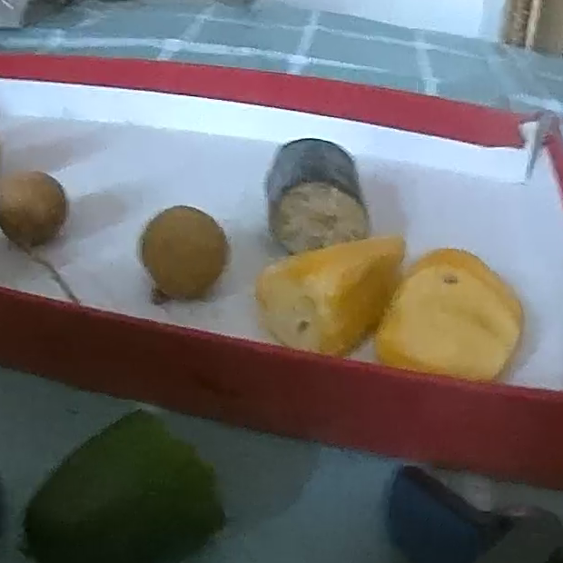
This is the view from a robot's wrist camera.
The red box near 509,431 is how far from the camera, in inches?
6.0 in.

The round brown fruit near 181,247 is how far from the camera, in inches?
8.4 in.

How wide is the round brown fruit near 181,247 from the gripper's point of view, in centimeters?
2.8 cm.

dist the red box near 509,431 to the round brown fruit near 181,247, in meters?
0.114 m.

